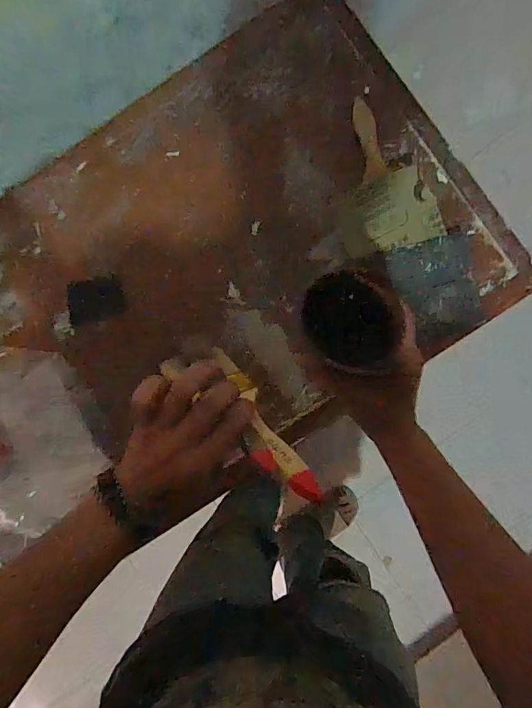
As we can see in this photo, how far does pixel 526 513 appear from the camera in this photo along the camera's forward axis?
1.244m

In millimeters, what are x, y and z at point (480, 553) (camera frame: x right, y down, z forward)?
(172, 161, 338)

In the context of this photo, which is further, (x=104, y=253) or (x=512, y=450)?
(x=512, y=450)

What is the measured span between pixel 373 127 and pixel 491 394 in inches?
51.20

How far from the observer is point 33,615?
0.294 m

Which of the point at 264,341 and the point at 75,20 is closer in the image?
the point at 264,341

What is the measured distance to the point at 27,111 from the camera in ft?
2.323

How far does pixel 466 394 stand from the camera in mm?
1590

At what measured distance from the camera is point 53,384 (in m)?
0.541

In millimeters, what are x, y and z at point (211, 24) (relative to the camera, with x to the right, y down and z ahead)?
(-97, -586, 747)

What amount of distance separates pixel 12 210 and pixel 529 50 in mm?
1658

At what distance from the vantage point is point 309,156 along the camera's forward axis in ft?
1.803

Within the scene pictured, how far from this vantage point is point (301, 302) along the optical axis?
486mm

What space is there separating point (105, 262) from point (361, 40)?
442mm

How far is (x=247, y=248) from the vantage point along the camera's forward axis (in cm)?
55.0

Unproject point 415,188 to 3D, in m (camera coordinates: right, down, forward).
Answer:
(0.180, -0.200, 0.507)

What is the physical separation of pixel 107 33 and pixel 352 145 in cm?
44.6

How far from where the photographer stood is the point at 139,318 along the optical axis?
1.826ft

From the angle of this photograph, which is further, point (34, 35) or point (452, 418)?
point (452, 418)

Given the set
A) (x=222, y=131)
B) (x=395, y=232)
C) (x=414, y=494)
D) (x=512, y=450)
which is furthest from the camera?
(x=512, y=450)

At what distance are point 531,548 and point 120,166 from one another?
1399 mm

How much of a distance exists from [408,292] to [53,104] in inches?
26.69

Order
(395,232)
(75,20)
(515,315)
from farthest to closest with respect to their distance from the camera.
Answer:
(515,315)
(75,20)
(395,232)
